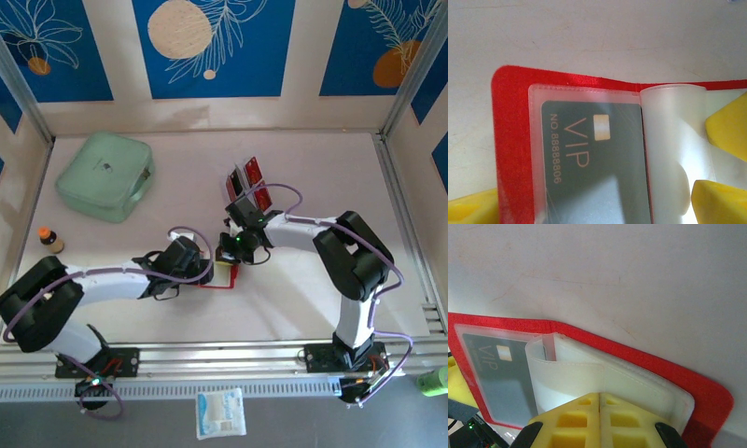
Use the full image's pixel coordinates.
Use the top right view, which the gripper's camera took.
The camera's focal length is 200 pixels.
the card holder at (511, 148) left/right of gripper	Left.
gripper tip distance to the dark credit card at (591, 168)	0.8 inches.
